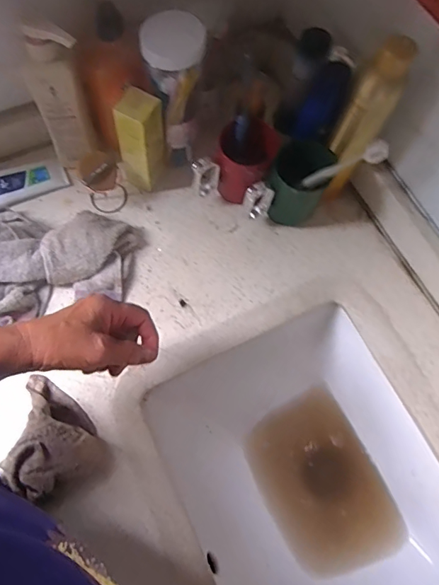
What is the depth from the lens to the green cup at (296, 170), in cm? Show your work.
Edges: (314, 141), (278, 225)
Physical size across the view ≈ 11.8 cm
Apparent size = √((314 - 278)² + (225 - 141)²) = 91 px
Focal length ≈ 450 px
Depth = focal length · physical size / apparent size = 450 · 11.8 / 91 = 58.4 cm
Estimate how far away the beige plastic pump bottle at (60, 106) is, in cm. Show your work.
Edges: (41, 24), (74, 170)
Physical size across the view ≈ 18.2 cm
Apparent size = √((74 - 41)² + (170 - 24)²) = 150 px
Depth = focal length · physical size / apparent size = 450 · 18.2 / 150 = 54.6 cm
